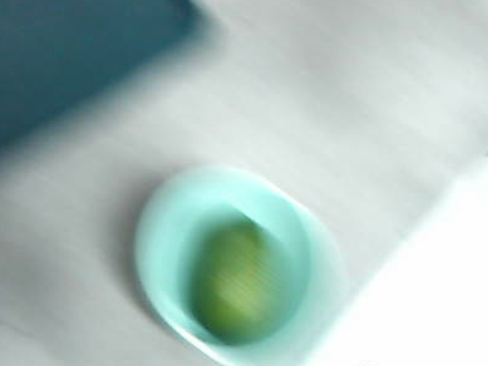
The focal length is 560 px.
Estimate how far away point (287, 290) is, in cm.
38.0
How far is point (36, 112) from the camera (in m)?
0.367
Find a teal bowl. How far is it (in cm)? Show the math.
Position in the image: (285, 220)
Edges: (145, 207), (324, 326)
Apparent size = sqrt((324 - 145)^2 + (326 - 207)^2) = 215 px
Physical size ≈ 15.8 cm
Depth = focal length * physical size / apparent size = 560 * 15.8 / 215 = 41.2 cm
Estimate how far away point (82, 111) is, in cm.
38.1
